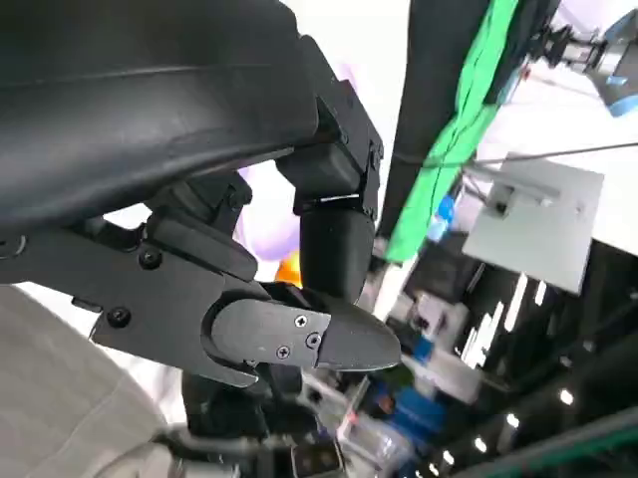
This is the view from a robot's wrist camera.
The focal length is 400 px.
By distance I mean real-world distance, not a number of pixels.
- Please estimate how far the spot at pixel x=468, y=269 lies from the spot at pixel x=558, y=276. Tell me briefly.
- Around 0.71 meters, point to point.
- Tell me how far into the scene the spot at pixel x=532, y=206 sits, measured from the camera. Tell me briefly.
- Maybe 1.23 meters.
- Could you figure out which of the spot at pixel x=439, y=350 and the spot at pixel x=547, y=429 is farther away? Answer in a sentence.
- That's the spot at pixel x=439, y=350.
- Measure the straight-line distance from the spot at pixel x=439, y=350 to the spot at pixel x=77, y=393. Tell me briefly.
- Roughly 3.39 meters.
